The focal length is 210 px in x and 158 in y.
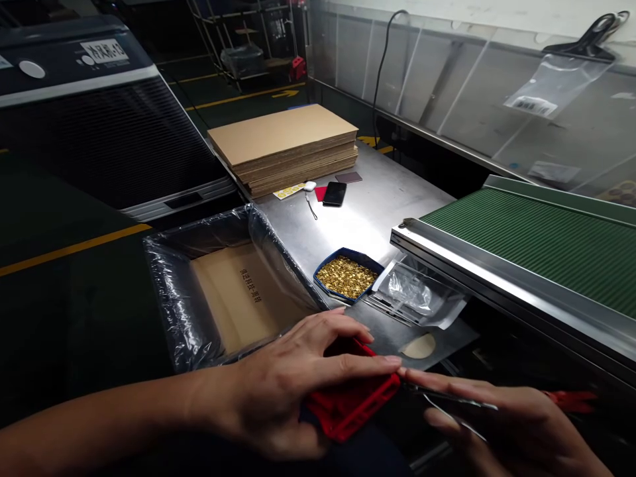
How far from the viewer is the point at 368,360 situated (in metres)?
0.166

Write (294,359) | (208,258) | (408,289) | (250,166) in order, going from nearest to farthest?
(294,359) < (408,289) < (250,166) < (208,258)

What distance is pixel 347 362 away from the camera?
0.161 m

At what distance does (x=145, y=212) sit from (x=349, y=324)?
137.1cm

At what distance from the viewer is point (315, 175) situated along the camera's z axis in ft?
2.818

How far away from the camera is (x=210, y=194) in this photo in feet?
3.929

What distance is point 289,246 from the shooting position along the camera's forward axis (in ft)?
2.375

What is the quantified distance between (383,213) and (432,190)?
0.821 ft

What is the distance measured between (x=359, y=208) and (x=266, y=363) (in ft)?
2.395

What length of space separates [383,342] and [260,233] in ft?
1.754

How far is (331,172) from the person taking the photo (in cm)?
90.4

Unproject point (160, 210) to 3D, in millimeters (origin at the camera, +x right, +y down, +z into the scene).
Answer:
(-875, -203, 1160)

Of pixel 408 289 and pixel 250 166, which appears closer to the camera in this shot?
pixel 408 289

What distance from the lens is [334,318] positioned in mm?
194

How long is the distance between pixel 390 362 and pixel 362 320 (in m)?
0.433

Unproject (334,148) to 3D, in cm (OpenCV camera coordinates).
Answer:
(6.4, -46.0, 81.0)

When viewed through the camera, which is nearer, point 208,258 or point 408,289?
point 408,289

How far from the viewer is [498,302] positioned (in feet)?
1.285

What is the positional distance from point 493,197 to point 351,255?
0.433 m

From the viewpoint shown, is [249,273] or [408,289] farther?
[249,273]

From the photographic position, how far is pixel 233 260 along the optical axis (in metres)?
0.822

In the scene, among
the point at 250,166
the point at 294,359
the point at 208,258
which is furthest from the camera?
the point at 208,258

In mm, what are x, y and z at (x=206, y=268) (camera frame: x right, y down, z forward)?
(-433, 156, 807)
